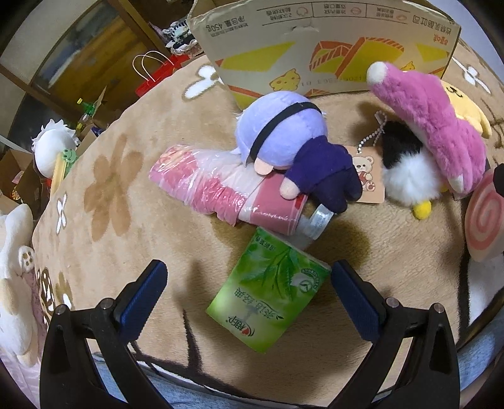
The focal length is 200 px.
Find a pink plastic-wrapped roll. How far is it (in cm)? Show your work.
Pixel: (210, 181)
Opposite edges: (217, 215), (239, 157)
Size in pixels = √((239 − 217)² + (215 − 157)²) = 62 px
True size ≈ 4.6 cm
Depth = focal length × true size ÷ size in pixels = 200 × 4.6 ÷ 62 = 14.8 cm
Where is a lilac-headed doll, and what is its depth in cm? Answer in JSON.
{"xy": [280, 132], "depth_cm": 11.5}
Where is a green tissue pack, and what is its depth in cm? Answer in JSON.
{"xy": [273, 280], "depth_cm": 10.5}
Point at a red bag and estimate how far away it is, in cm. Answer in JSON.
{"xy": [170, 65], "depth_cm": 54.8}
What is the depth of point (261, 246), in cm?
11.2
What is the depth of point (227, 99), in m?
0.195
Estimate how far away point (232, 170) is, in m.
0.139
